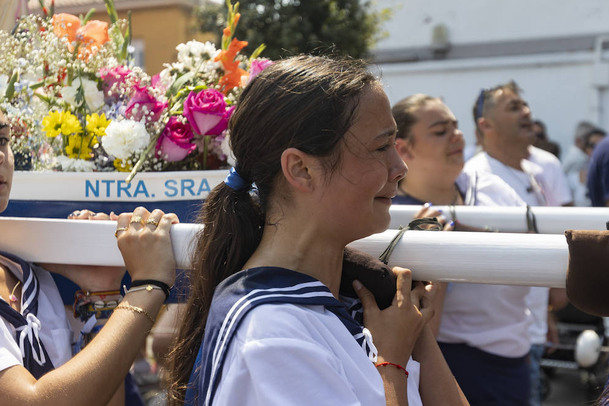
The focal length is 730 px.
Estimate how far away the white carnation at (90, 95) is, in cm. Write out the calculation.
Opposite edges: (61, 94), (103, 94)
True span ≈ 10.9 cm
Apparent span = 103 - 61 = 42 px
Depth = focal length * true span / apparent span = 730 * 10.9 / 42 = 189.5 cm
